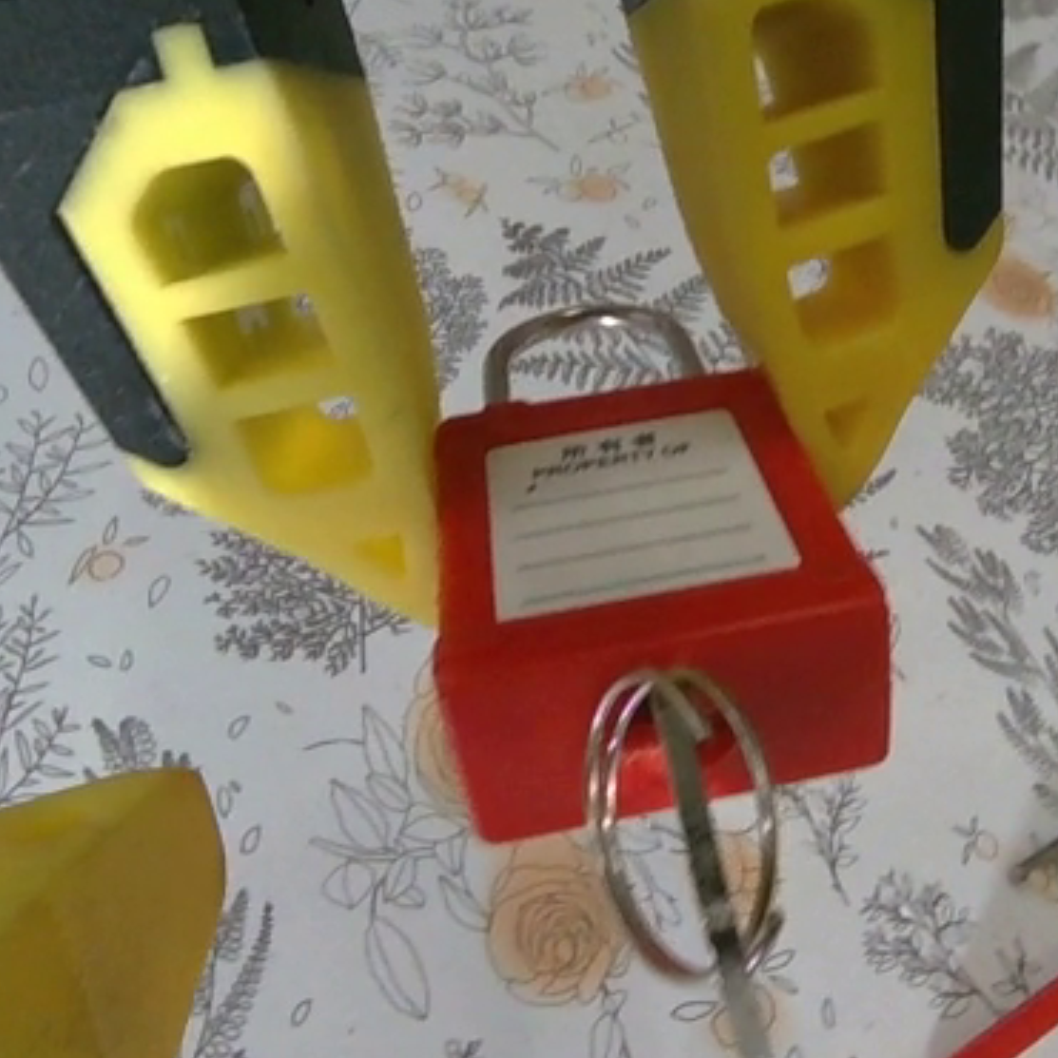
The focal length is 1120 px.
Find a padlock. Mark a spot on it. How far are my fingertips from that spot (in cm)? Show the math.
Where the fingertips would meet: at (695, 819), depth ≈ 9.3 cm
Padlock: at (631, 531), depth ≈ 10.3 cm
Forward = object depth − fingertip depth = 10.3 − 9.3 = 1.0 cm
Right of the fingertips ≈ -0.6 cm
Down from the fingertips ≈ -2.3 cm
Total distance = √(forward² + right² + down²) = √(1.0² + (-0.6)² + (-2.3)²) = 2.6 cm
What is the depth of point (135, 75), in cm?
8.1
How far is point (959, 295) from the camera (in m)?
0.108
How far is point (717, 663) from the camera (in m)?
0.091
